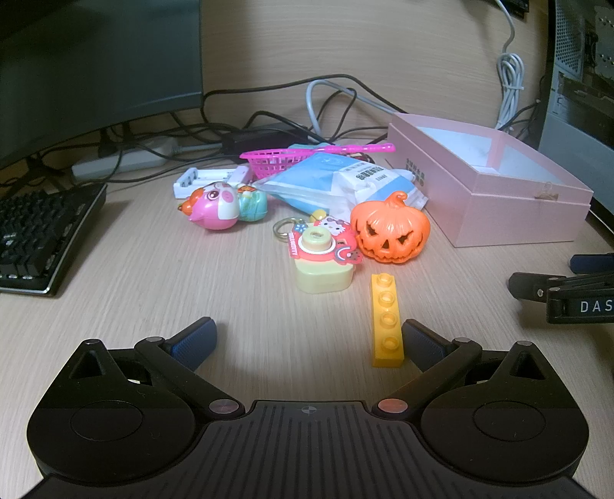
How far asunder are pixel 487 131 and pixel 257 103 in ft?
1.11

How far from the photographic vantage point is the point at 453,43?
0.32 metres

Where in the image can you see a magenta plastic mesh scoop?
[292, 157]

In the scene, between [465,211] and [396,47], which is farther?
[396,47]

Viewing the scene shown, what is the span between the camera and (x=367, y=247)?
0.605 feet

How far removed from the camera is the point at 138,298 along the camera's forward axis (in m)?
0.16

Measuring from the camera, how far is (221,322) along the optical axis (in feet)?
0.49

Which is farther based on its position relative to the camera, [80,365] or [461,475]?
[80,365]

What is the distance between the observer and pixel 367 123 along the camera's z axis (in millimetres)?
401

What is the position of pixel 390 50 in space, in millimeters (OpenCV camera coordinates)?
(115, -300, 328)

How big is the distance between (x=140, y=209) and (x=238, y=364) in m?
0.20

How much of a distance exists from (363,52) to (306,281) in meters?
0.35

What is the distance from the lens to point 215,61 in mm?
314

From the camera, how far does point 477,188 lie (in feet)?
0.60

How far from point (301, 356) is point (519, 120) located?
534mm

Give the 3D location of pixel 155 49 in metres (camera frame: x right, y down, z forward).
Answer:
(-0.148, -0.200, 0.192)

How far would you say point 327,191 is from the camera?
0.21 meters

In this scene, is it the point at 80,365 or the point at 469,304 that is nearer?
the point at 80,365
